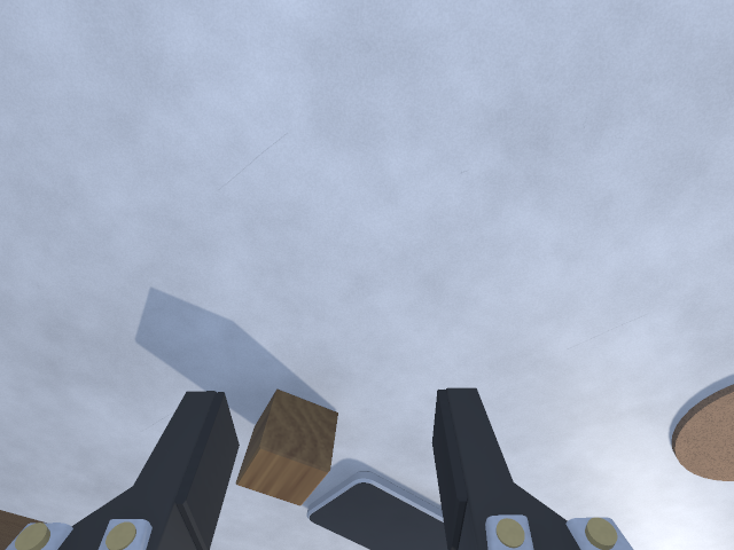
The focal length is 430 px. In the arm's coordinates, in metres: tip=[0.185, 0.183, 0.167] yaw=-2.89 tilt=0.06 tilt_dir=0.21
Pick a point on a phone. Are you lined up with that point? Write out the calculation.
Phone: pixel (379, 515)
Spot straight below the gripper: (360, 234)
Offset right in the picture ≈ 0.007 m
Offset up in the picture ≈ -0.213 m
Picture right, in the arm's axes = (cos(yaw), sin(yaw)) = (cos(-2.89), sin(-2.89)) = (-0.969, -0.249)
Picture up, in the arm's axes = (-sin(yaw), cos(yaw)) = (0.249, -0.969)
Move = offset right × picture right + offset up × picture up = 0.007 × (-0.969, -0.249) + (-0.213) × (0.249, -0.969) = (-0.060, 0.205) m
New position = tip + move = (0.185, 0.183) + (-0.060, 0.205) = (0.125, 0.388) m
Distance to move = √((-0.060)² + 0.205²) = 0.214 m
Lined up (within 0.02 m)? 0.214 ≥ 0.02, so no
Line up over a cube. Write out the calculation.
Cube: pixel (289, 448)
Spot straight below the gripper: (360, 234)
Offset right in the picture ≈ -0.038 m
Offset up in the picture ≈ -0.106 m
Picture right, in the arm's axes = (cos(yaw), sin(yaw)) = (cos(-2.89), sin(-2.89)) = (-0.969, -0.249)
Picture up, in the arm's axes = (-sin(yaw), cos(yaw)) = (0.249, -0.969)
Move = offset right × picture right + offset up × picture up = -0.038 × (-0.969, -0.249) + (-0.106) × (0.249, -0.969) = (0.010, 0.112) m
New position = tip + move = (0.185, 0.183) + (0.010, 0.112) = (0.195, 0.295) m
Distance to move = √(0.010² + 0.112²) = 0.112 m
Lined up before moving (within 0.02 m)? 0.112 ≥ 0.02, so no
